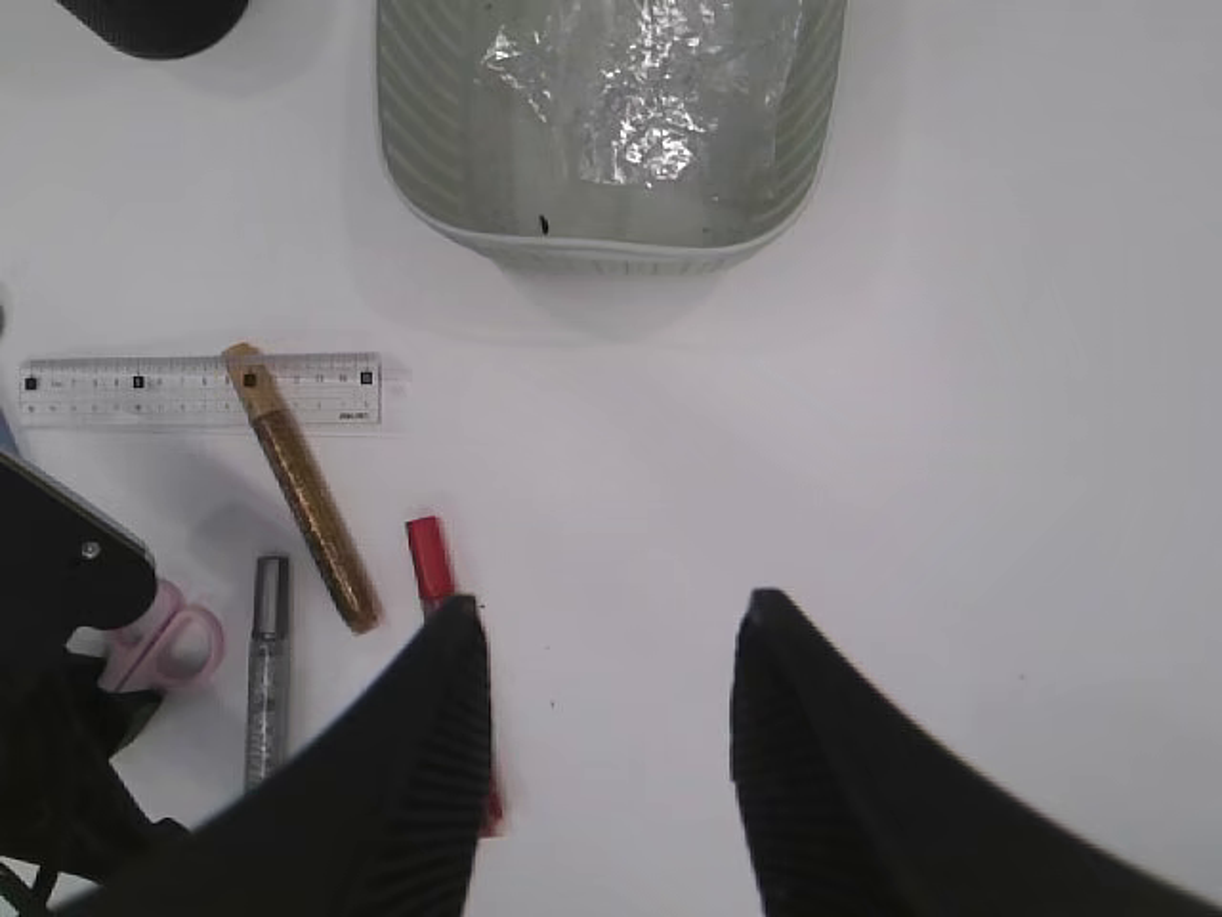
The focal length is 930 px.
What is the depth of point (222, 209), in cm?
40.7
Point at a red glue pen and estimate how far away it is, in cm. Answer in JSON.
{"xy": [430, 558], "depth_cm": 38.2}
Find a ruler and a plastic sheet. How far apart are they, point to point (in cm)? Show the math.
Ruler: pixel (191, 388), depth ≈ 39.9 cm
Plastic sheet: pixel (621, 86), depth ≈ 39.0 cm
Offset in the image plane ≈ 22.1 cm
Depth offset = 39.9 - 39.0 = 0.9 cm
Straight-line distance = √(offset in the image plane² + depth offset²) = √(22.1² + 0.9²) = 22.1 cm
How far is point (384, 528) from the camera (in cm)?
39.5
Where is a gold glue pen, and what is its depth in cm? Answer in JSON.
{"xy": [308, 490], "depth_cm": 38.4}
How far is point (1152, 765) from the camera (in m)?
0.378
